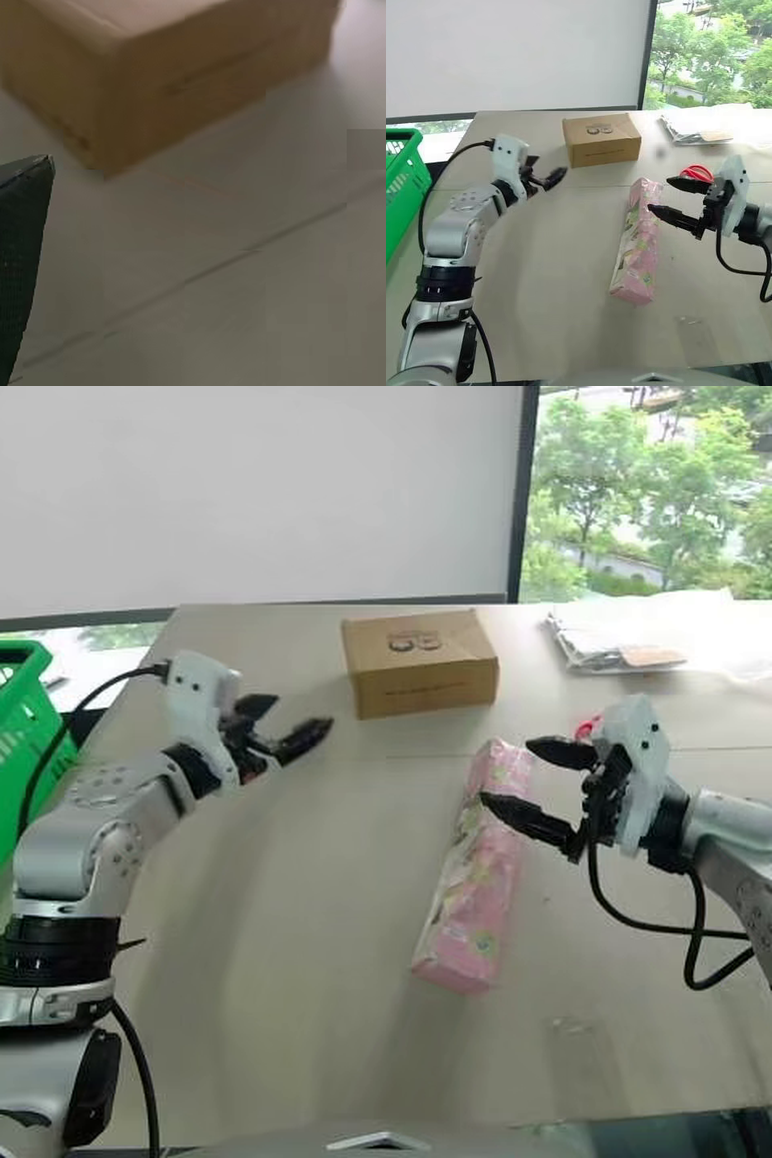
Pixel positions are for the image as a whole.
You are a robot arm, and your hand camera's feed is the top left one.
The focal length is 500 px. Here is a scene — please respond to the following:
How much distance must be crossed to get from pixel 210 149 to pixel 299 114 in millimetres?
71

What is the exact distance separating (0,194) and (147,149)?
20.9 centimetres

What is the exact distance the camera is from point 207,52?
0.891 ft

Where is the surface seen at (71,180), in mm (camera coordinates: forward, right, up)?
(276, -67, 7)

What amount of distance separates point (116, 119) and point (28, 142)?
73 mm

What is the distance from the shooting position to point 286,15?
0.30m

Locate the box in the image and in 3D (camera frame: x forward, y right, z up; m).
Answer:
(158, 17), at (0.237, -0.017, 0.086)

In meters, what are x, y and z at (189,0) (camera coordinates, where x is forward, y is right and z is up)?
(0.249, -0.002, 0.099)

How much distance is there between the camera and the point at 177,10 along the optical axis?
242 mm

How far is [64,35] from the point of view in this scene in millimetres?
231

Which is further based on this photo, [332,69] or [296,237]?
[332,69]

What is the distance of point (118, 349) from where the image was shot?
0.21 meters

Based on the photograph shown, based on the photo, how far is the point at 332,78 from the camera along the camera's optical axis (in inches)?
14.12

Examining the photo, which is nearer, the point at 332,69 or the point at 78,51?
the point at 78,51

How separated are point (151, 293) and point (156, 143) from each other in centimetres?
9.2

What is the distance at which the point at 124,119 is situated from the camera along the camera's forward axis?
0.26 metres

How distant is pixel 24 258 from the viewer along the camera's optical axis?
0.273ft

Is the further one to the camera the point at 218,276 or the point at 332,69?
the point at 332,69
